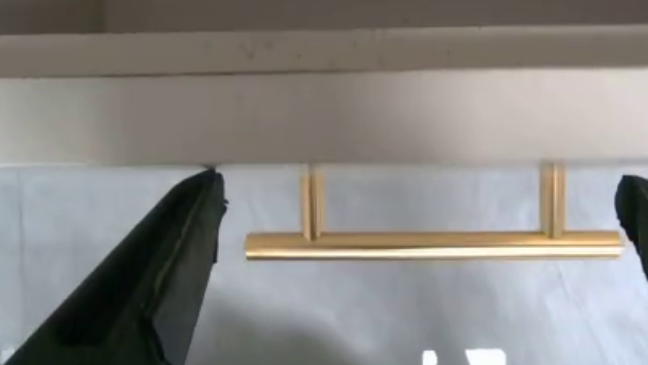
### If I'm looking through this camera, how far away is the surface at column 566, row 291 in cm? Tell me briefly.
Close to 64 centimetres.

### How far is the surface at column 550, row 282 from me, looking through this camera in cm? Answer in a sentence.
It's roughly 64 centimetres from the lens.

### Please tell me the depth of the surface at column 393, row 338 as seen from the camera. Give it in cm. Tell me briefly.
67 centimetres or so.

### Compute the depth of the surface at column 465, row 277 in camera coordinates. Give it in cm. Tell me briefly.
Depth: 65 centimetres.

